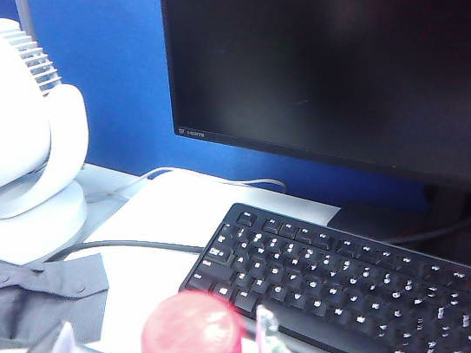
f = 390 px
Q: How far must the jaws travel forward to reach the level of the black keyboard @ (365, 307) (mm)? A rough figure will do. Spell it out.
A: One hundred eighty-six millimetres.
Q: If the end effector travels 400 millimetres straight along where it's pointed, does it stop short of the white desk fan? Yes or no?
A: No.
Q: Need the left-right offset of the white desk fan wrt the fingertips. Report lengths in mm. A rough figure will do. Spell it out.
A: Left two hundred fourteen millimetres.
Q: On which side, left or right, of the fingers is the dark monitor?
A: Right.
